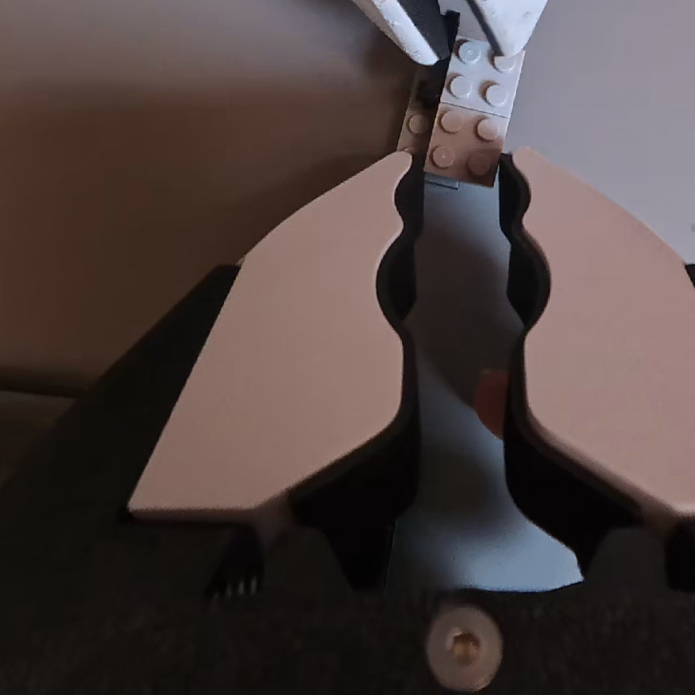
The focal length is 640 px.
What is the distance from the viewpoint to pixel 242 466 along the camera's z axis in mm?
75

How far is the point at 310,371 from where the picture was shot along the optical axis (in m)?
0.08

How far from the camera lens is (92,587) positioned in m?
0.07

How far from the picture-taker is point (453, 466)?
0.15 m

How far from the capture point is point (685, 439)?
0.224 ft

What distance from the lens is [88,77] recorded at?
0.543 ft

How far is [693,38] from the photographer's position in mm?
131

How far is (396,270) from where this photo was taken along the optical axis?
10.0 centimetres
